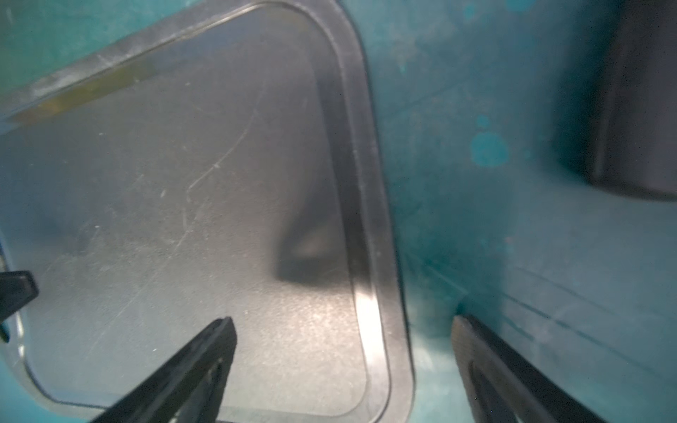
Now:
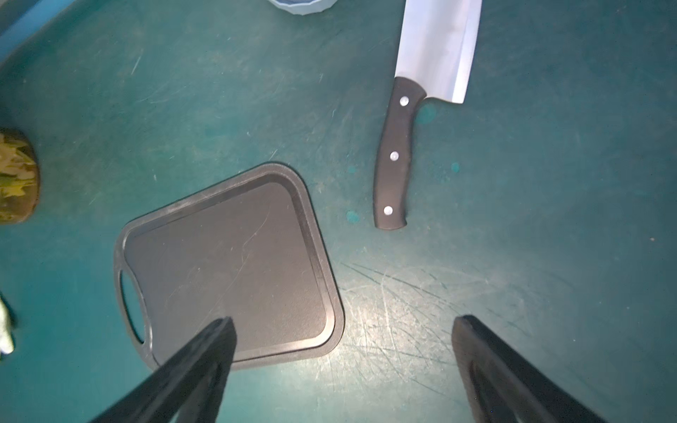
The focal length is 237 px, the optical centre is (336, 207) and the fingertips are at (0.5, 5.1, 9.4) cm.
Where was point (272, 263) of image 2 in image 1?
[250, 239]
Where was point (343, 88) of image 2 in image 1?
out of view
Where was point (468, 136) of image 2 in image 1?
out of view
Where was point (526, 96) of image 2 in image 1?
out of view
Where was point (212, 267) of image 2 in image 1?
[124, 227]
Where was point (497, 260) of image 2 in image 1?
out of view
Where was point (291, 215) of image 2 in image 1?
[311, 126]
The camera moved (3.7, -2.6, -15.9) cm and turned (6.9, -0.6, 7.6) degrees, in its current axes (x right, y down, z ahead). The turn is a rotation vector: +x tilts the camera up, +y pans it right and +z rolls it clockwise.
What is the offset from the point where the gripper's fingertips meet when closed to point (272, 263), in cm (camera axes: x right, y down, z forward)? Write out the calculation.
In image 1: (250, 239)
Lens distortion: small, but non-square pixels can throw off triangulation
Depth ≈ 27.0 cm
Right of the camera ≈ -7.3 cm
Down from the camera ≈ 5.9 cm
Offset = (right, down, depth) - fingertips = (-7.3, 5.9, 27.0) - (0.5, 5.1, 9.4) = (-7.8, 0.8, 17.6) cm
Between the fingers? no
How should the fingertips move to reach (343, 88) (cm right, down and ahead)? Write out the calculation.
In image 1: out of view, so can't triangulate
Depth ≈ 24.1 cm
Right of the camera ≈ 0.7 cm
Down from the camera ≈ -11.3 cm
Offset = (right, down, depth) - fingertips = (0.7, -11.3, 24.1) - (0.5, 5.1, 9.4) = (0.2, -16.4, 14.7) cm
Between the fingers? no
